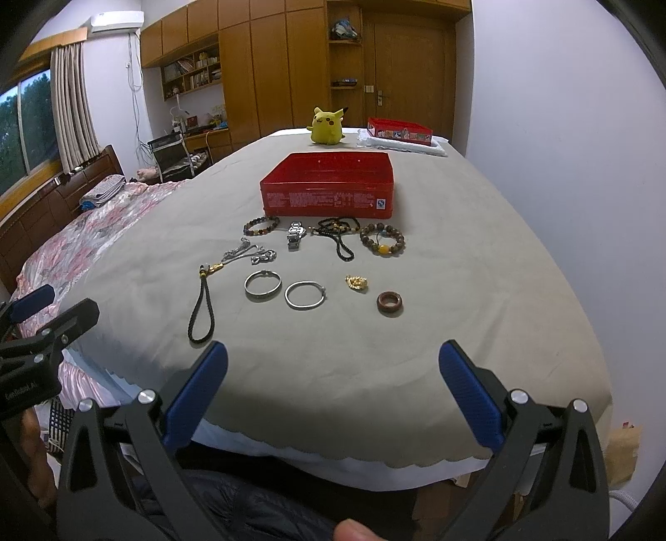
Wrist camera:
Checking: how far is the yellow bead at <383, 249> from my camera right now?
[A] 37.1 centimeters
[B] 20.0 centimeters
A
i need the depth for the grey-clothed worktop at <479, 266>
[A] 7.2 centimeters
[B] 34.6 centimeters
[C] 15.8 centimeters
B
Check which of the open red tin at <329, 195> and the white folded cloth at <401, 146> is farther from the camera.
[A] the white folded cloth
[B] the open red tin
A
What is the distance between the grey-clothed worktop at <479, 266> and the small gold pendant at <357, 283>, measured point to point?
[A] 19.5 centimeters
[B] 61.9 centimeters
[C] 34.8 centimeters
A
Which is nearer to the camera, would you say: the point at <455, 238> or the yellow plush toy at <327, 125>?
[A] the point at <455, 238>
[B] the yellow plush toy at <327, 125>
A
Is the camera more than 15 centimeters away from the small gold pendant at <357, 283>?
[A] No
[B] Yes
B
